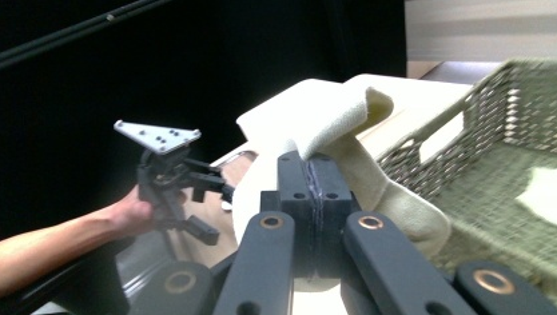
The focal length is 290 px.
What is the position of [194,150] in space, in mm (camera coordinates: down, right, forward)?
(-36, -410, 1412)

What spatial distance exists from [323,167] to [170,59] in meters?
1.306

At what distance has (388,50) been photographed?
140.9 centimetres

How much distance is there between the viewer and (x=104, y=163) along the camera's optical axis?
121.6 centimetres

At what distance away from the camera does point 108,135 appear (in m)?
1.194

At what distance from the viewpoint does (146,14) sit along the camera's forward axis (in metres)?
1.138

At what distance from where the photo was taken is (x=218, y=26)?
129.9 cm

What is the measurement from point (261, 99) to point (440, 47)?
99.7 centimetres

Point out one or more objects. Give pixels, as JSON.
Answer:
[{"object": "woven basket", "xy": [462, 123]}, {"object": "beige sock-like cloth", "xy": [315, 118]}]

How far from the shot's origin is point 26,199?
1104mm

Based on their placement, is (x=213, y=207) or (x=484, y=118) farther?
(x=213, y=207)

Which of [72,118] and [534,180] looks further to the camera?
[72,118]

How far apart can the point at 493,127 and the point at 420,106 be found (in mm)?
183

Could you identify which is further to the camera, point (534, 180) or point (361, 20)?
point (361, 20)

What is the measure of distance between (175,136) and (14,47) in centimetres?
103.9

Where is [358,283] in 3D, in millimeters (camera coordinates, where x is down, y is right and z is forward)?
(29, 18, 66)

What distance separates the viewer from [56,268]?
0.419 metres

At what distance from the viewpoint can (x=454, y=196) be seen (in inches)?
13.61
